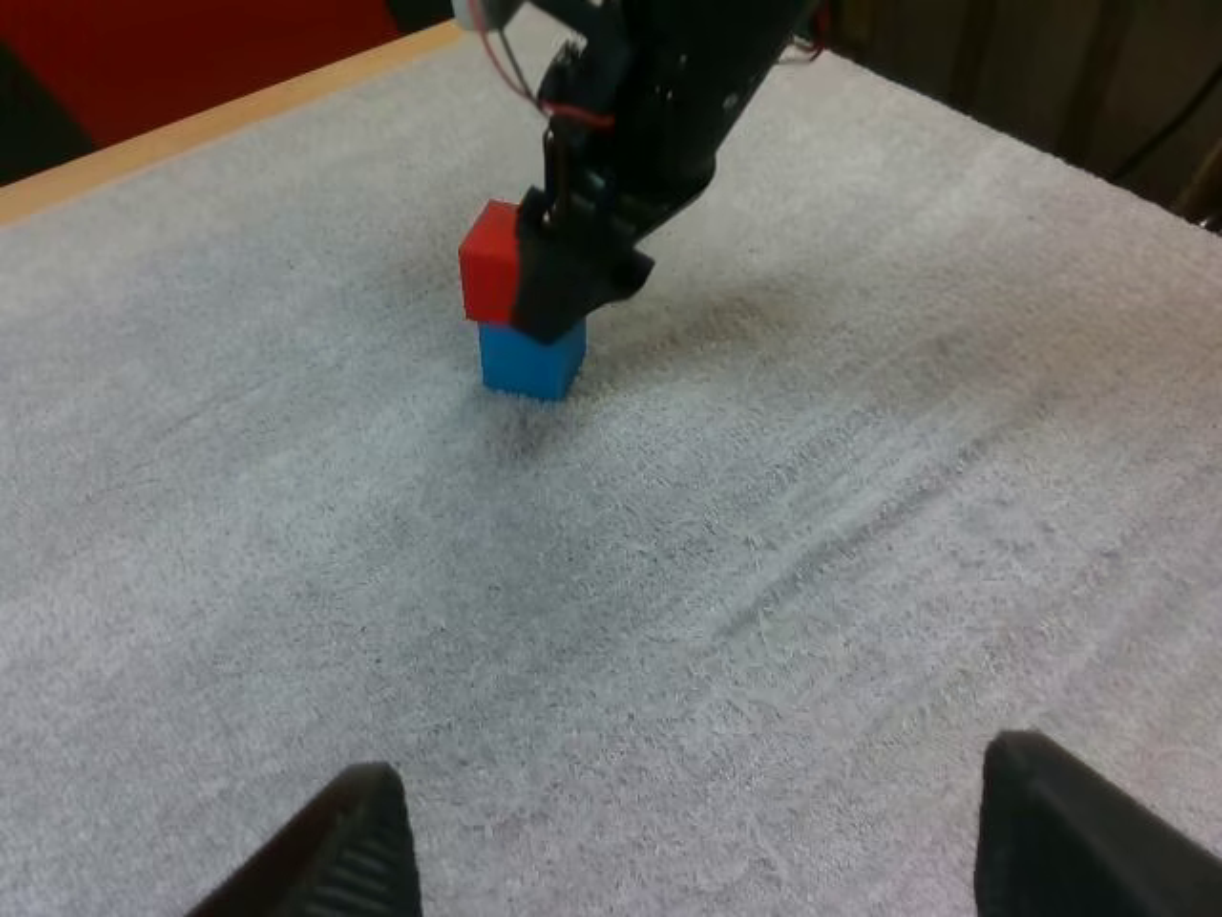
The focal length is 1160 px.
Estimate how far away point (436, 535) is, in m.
0.486
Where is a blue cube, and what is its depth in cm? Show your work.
Pixel: (531, 362)
Edges: (481, 365), (580, 361)
Size in the image = √((580 - 481)² + (365 - 361)²) = 99 px
Physical size ≈ 4.6 cm
Distance = focal length × physical size / size in the image = 1160 × 4.6 / 99 = 53.9 cm
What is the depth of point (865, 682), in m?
0.443
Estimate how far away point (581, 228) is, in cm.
42.7
